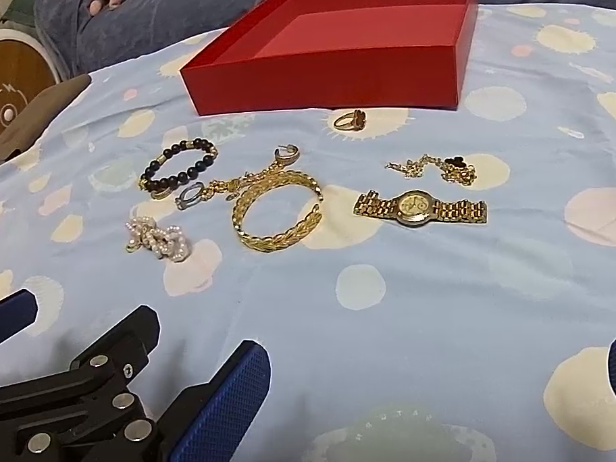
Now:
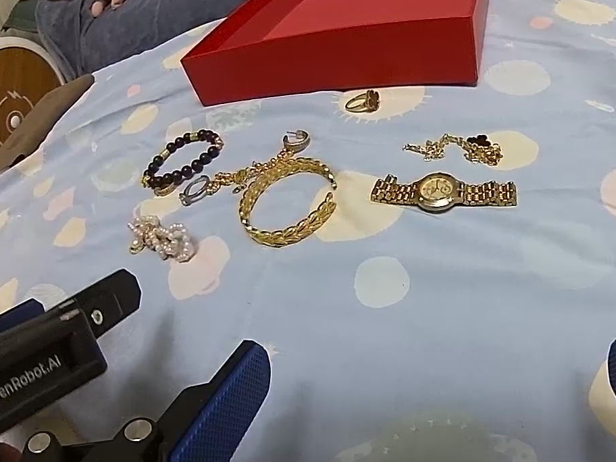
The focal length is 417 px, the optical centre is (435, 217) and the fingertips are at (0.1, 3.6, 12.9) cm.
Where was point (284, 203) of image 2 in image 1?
[274, 212]
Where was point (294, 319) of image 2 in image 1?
[281, 317]
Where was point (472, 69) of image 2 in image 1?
[453, 94]
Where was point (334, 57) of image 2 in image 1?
[324, 76]
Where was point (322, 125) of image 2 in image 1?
[311, 140]
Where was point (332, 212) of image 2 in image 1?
[318, 222]
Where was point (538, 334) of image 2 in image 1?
[499, 338]
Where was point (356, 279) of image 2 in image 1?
[337, 284]
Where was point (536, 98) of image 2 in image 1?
[512, 123]
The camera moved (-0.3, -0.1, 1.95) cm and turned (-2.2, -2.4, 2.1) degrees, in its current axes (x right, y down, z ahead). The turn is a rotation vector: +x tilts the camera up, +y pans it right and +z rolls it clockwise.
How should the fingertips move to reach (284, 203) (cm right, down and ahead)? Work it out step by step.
Same point in image 1: (274, 212)
Lens distortion: small
With the camera's turn undone = (274, 212) rotated by (2.2, 2.4, -2.1) degrees = (293, 202)
Shift in x = 293 − 284 = 9 px, too small to triangulate
Estimated depth ≈ 21.9 cm
Right of the camera ≈ -8.3 cm
Down from the camera ≈ -0.8 cm
Offset = (right, down, depth) − fingertips = (-8.3, -0.8, 21.9) − (0.1, 3.6, 12.9) = (-8.4, -4.4, 9.0) cm
Between the fingers? no
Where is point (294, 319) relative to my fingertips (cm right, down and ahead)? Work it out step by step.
Same point in image 1: (281, 317)
Lens distortion: too large to triangulate
Estimated depth ≈ 17.0 cm
Right of the camera ≈ -6.1 cm
Down from the camera ≈ 4.4 cm
Offset = (right, down, depth) − fingertips = (-6.1, 4.4, 17.0) − (0.1, 3.6, 12.9) = (-6.2, 0.8, 4.1) cm
Between the fingers? no
